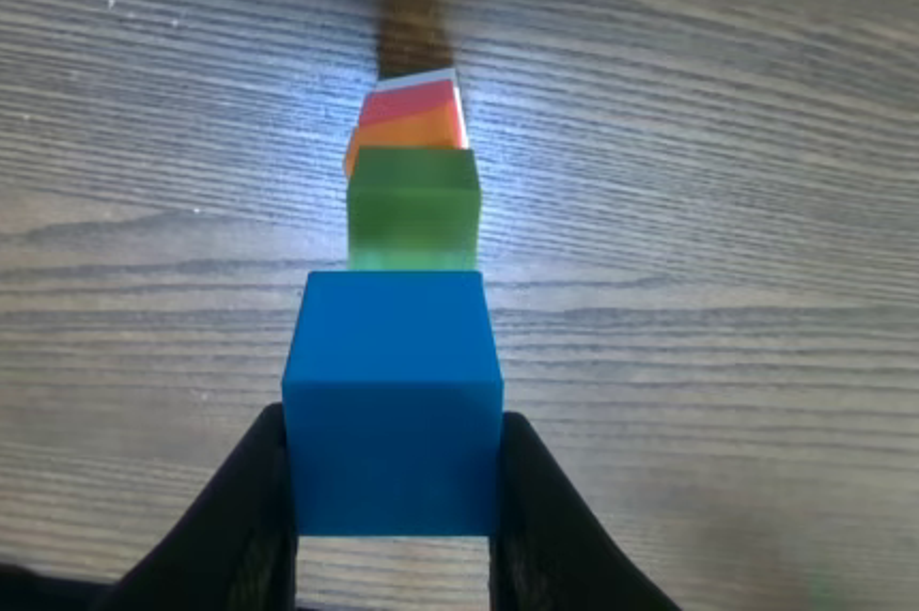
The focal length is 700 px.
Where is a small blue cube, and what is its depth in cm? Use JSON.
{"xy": [390, 374], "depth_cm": 8.1}
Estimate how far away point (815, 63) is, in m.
0.220
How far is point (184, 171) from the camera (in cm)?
24.1
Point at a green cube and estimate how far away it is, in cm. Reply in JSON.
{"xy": [415, 197], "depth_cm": 12.2}
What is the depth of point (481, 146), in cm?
23.5
